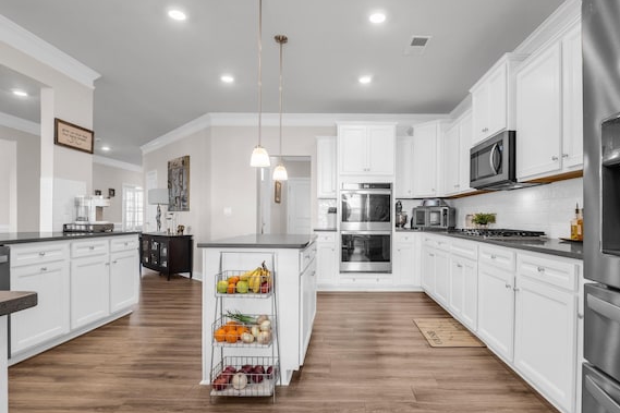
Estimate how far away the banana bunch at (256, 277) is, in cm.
209.2
